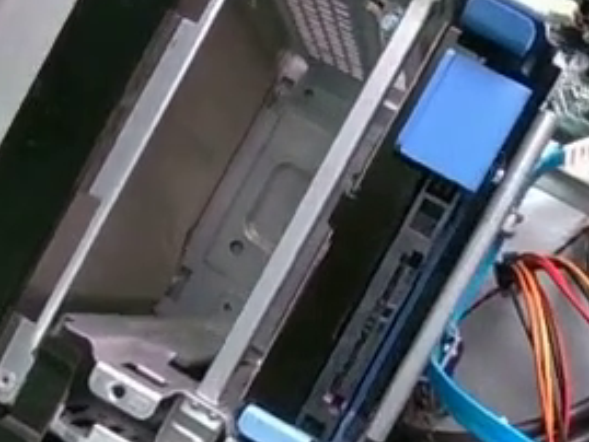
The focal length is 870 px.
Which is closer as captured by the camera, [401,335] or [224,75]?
[401,335]

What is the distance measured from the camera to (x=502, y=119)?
0.195m

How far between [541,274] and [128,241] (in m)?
0.160

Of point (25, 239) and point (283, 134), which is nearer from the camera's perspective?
point (25, 239)

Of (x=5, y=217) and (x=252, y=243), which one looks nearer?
(x=5, y=217)

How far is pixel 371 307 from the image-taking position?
0.654ft

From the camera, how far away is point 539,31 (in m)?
0.196

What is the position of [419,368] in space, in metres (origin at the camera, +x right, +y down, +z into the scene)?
(0.030, 0.035, 0.202)

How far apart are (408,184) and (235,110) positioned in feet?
0.459

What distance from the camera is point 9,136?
0.194 meters

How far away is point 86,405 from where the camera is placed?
7.82 inches

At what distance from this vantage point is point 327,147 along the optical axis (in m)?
0.357

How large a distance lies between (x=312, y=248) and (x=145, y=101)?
0.050 metres

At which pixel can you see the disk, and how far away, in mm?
[386,309], 200 mm

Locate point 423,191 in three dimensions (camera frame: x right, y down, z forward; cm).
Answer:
(3.0, -0.7, 19.9)

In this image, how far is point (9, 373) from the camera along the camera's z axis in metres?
0.194

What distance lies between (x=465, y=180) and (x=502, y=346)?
0.161 metres

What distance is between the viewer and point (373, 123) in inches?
8.10
